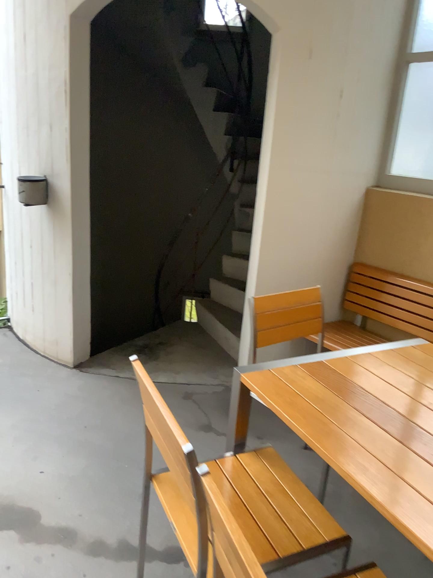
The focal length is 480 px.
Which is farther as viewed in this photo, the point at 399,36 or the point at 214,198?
the point at 214,198

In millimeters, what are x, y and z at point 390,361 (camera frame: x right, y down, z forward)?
(644, 290, 1769)

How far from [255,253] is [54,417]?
1.39 meters

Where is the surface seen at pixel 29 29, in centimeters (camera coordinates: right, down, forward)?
(-102, -138, 262)

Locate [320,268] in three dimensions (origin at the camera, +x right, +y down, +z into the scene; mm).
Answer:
(651, -87, 2984)

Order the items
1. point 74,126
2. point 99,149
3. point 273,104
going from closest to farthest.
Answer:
1. point 273,104
2. point 74,126
3. point 99,149

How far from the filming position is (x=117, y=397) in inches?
107

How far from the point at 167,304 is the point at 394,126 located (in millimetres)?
2181

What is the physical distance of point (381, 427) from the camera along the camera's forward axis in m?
1.33

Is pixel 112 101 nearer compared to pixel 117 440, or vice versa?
pixel 117 440

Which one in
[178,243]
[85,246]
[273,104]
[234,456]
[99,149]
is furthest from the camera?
[99,149]

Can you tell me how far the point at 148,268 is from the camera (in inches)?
154

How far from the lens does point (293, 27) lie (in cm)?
245

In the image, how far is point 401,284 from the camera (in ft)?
9.17

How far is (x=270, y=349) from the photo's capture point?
7.50 feet

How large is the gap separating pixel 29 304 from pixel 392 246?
2367mm

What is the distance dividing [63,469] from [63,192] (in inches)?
59.0

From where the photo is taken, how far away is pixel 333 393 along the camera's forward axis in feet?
4.91

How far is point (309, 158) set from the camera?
2689 millimetres

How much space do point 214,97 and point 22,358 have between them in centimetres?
263

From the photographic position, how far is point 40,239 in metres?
3.00

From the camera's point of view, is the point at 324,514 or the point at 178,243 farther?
the point at 178,243

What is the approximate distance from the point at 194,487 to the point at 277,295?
1201 millimetres
